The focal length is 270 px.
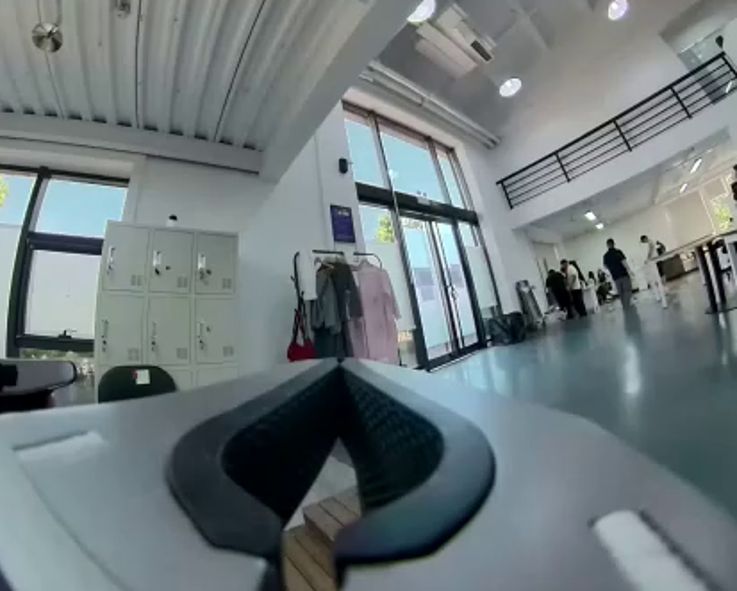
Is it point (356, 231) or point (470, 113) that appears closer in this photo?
point (356, 231)

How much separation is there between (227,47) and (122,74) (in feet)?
2.744

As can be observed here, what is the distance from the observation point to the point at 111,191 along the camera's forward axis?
1710 mm

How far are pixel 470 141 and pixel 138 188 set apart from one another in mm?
6820

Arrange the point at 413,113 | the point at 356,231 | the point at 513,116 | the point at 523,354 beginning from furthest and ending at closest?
the point at 513,116
the point at 413,113
the point at 523,354
the point at 356,231

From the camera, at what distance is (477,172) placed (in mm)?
5656

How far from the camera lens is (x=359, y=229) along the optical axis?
305.3cm

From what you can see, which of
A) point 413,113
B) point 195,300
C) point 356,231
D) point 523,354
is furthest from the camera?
point 413,113

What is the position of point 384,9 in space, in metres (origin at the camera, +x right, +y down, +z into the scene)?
(0.122, -1.457, 0.912)

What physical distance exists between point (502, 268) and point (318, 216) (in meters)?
4.150

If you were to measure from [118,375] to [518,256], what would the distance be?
6.867 m

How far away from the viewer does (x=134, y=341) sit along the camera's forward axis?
127.4cm

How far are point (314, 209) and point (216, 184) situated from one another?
1048 millimetres

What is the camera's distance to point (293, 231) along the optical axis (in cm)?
253.6

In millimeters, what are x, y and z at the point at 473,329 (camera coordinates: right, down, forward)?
(1805, 622, 4642)

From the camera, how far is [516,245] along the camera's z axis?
234.45 inches

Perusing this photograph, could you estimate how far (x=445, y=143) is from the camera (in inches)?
217.66

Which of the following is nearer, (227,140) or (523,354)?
(227,140)

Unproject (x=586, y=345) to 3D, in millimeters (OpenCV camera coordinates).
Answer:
(2884, 799, 3197)

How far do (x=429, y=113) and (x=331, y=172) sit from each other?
11.267 ft

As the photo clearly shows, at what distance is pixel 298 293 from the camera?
225.4 cm

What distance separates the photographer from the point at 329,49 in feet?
3.936
